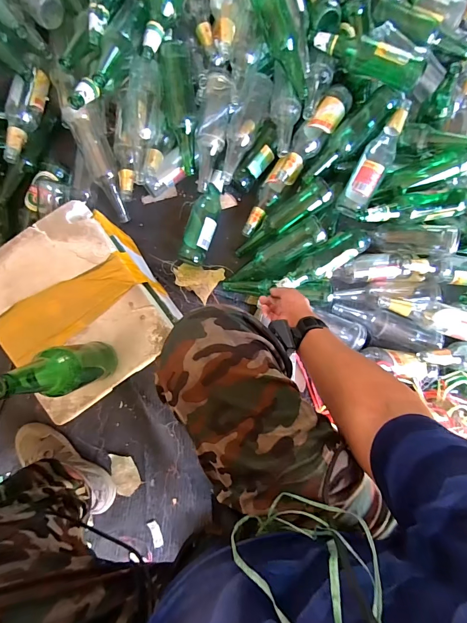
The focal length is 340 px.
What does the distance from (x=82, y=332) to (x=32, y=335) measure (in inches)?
3.82

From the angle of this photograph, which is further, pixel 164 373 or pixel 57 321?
pixel 57 321

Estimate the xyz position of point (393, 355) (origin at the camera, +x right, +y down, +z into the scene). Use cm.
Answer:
(37.0, 10.2, 78.1)

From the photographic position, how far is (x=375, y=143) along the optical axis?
2.537ft

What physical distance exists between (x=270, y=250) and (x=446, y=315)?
1.426 ft

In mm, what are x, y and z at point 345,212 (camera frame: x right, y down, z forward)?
(267, -236, 807)

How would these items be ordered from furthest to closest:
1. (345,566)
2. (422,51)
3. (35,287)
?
(422,51) > (35,287) > (345,566)

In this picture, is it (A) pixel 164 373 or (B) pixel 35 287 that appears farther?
(B) pixel 35 287

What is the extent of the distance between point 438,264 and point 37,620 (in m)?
0.899

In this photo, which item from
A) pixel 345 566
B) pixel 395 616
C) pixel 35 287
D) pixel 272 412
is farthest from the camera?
pixel 35 287

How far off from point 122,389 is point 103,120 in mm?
641

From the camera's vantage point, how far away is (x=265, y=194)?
826 mm

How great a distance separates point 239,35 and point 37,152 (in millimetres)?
542

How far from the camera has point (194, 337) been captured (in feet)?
1.104

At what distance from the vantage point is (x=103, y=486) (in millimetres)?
763

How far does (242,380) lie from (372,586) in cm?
17.9

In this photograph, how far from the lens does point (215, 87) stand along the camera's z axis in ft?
2.598

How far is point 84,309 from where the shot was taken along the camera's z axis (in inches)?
24.45

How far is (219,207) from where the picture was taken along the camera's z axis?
33.19 inches

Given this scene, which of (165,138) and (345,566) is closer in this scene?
(345,566)

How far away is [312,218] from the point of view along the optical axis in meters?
0.752

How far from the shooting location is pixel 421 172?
0.798 meters

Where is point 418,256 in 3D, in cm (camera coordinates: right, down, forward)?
(46.0, -13.6, 83.8)
